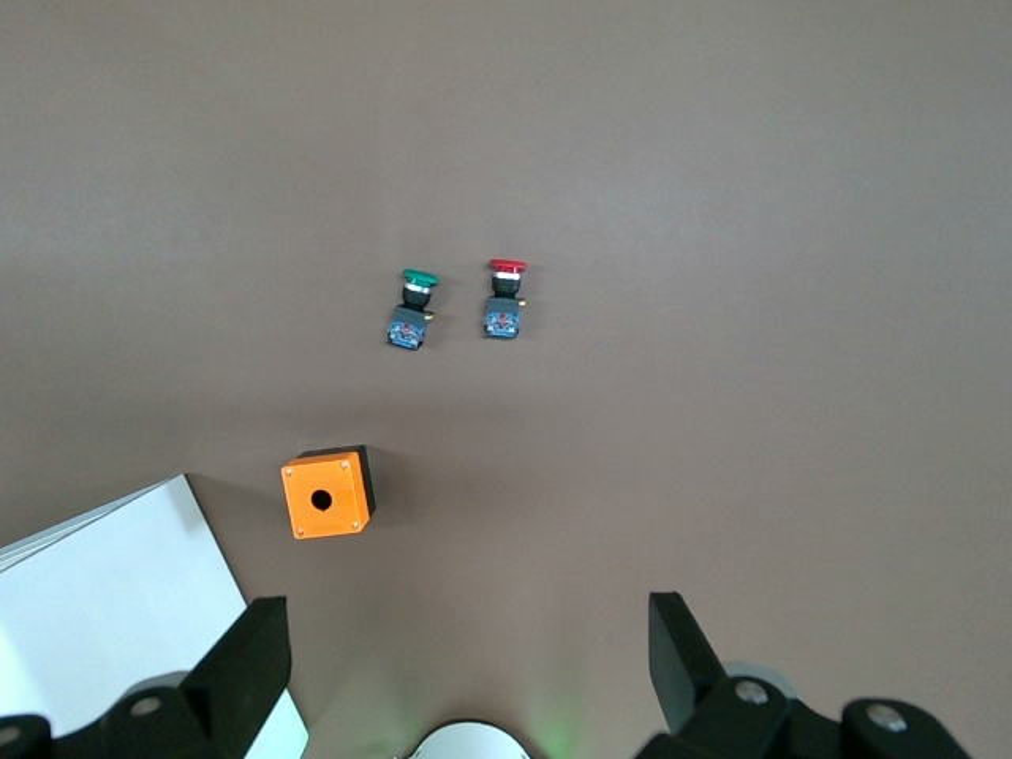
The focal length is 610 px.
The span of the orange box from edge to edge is 8.6 centimetres.
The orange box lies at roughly 62.0 centimetres from the camera.
